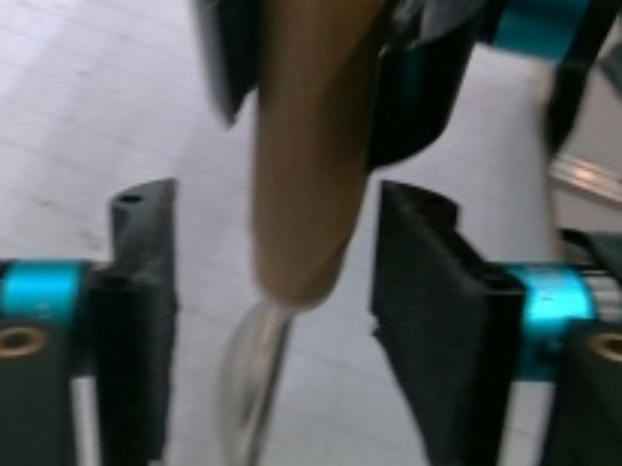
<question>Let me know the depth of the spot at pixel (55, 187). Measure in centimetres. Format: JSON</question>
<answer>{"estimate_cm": 21.4}</answer>
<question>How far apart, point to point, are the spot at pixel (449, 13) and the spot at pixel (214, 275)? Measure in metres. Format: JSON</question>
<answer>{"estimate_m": 0.122}</answer>
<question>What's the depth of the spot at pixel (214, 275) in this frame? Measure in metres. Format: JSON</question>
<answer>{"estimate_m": 0.214}</answer>
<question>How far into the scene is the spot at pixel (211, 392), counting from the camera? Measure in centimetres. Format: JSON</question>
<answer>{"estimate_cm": 19.0}</answer>
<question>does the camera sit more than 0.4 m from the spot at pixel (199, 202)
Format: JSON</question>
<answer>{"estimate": false}</answer>
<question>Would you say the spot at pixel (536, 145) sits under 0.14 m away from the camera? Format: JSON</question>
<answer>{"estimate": false}</answer>
